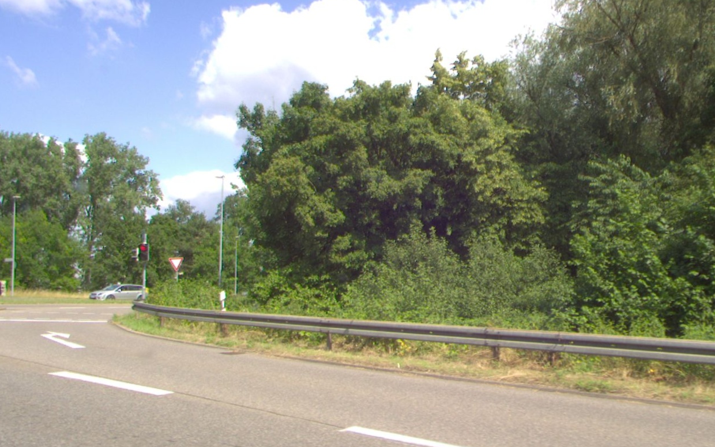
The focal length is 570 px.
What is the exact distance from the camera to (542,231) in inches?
981

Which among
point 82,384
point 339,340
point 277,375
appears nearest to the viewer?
point 82,384

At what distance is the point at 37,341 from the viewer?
45.5 ft

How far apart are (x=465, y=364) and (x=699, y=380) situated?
3.74m

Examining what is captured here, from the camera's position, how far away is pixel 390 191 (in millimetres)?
22003

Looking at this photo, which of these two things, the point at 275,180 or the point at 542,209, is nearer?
the point at 275,180

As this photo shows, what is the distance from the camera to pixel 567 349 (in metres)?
8.41

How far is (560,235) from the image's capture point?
24.5m

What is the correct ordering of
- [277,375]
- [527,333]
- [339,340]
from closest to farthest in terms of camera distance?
[527,333], [277,375], [339,340]

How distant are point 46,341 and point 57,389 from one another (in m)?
6.83

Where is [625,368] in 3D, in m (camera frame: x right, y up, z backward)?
(4.31, -2.23, -8.54)

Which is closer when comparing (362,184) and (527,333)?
(527,333)

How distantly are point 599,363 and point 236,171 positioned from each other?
26982 millimetres

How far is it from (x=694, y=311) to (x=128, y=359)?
10920 mm

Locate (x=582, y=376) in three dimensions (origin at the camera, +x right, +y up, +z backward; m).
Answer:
(3.49, -2.27, -8.30)

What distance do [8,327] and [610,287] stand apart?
16.4 meters

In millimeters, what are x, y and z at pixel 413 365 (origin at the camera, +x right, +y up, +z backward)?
(989, -2421, -9854)

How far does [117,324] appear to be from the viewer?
20.5m

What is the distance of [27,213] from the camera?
85.4m

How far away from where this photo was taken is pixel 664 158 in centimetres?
2302

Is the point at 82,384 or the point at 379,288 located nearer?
the point at 82,384

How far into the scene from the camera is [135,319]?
2030 cm

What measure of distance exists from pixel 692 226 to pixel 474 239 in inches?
522
